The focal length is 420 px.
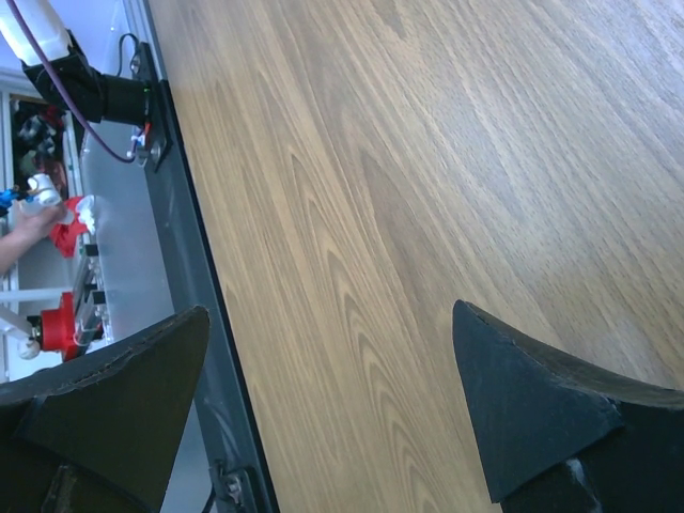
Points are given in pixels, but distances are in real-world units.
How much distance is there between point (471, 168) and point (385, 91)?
0.272ft

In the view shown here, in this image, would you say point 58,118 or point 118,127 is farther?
point 58,118

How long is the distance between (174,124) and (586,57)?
1.640 feet

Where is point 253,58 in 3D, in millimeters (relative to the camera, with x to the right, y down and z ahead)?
(-83, -185, 386)

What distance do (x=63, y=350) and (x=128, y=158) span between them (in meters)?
0.701

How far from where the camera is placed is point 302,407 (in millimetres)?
348

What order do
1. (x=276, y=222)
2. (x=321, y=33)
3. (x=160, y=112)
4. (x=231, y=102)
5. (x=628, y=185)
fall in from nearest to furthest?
(x=628, y=185) < (x=321, y=33) < (x=276, y=222) < (x=231, y=102) < (x=160, y=112)

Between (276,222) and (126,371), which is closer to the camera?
(126,371)

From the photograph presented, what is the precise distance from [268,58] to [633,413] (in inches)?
15.01

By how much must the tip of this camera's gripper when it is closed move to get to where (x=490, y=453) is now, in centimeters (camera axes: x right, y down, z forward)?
(4.5, 3.3, -3.6)

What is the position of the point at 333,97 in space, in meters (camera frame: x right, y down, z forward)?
(-0.007, -0.116, 0.301)

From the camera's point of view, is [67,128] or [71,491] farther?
[67,128]

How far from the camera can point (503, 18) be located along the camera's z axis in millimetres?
201

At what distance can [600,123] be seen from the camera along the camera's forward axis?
17.1cm

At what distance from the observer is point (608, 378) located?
82 mm

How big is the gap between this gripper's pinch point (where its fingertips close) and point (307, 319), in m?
0.192

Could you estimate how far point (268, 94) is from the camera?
1.205ft

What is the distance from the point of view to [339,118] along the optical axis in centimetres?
29.7

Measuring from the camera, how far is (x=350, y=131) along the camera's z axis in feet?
0.949

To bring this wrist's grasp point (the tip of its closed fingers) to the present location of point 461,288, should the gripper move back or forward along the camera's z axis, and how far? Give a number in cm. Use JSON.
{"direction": "forward", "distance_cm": 7.7}

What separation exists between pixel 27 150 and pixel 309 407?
278.7cm

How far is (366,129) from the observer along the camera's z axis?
0.277m

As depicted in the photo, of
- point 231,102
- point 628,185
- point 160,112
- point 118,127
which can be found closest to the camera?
point 628,185

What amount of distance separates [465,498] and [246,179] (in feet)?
1.038

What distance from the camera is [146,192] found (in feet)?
2.116

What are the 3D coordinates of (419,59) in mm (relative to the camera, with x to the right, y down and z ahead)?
(43, -115, 240)

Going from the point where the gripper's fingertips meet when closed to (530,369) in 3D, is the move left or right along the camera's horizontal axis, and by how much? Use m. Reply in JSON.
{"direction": "right", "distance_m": 0.044}
